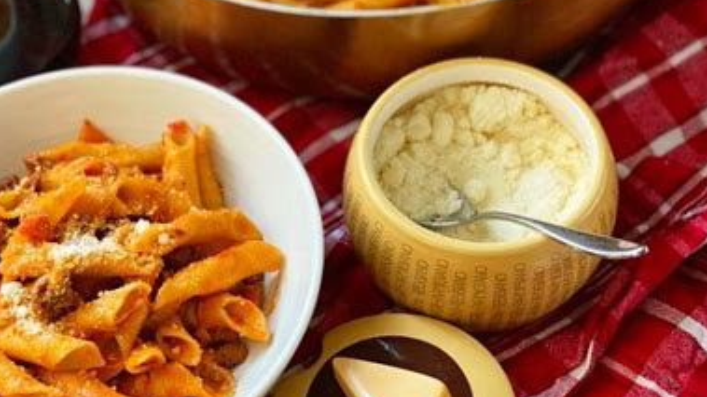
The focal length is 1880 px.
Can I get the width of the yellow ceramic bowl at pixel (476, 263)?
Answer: ~11.6 centimetres
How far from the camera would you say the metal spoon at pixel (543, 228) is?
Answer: ~78.5 centimetres
